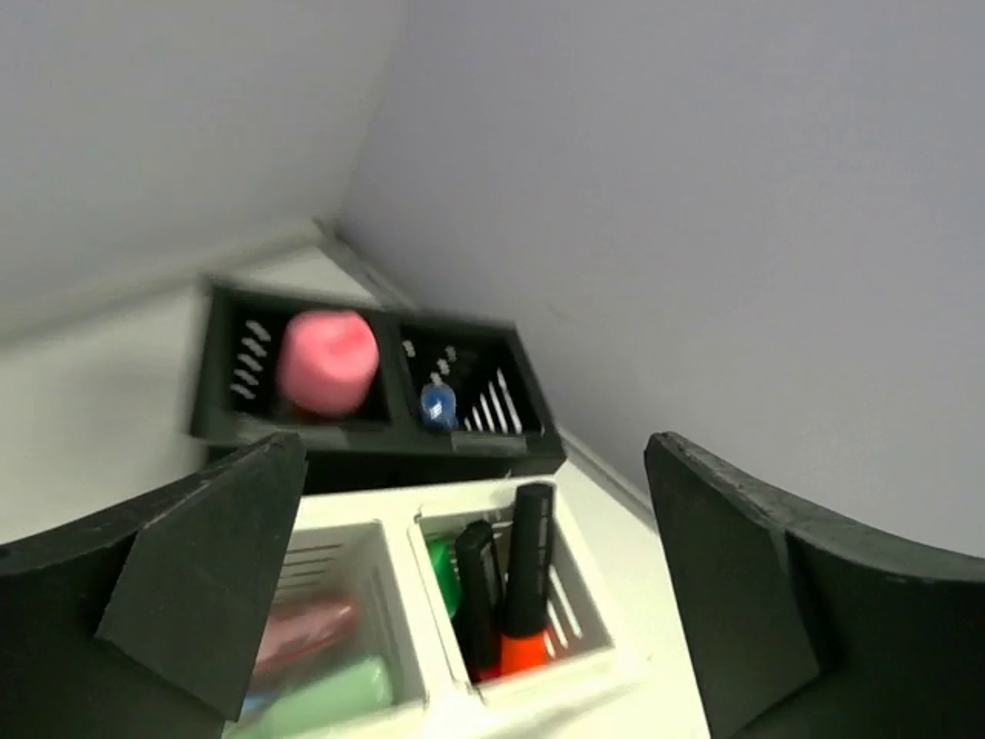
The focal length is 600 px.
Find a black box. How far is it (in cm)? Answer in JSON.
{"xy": [380, 447], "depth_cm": 29.1}
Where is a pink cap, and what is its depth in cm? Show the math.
Position in the image: (330, 354)
Edges: (328, 311), (328, 416)
Size in the image = 416 − 311 = 105 px
Actual size ≈ 5.3 cm
Distance from the camera = focal length × actual size ÷ size in the image = 600 × 5.3 ÷ 105 = 30.3 cm
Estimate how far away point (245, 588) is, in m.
0.12
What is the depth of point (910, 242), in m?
0.39
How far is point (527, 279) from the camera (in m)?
0.55
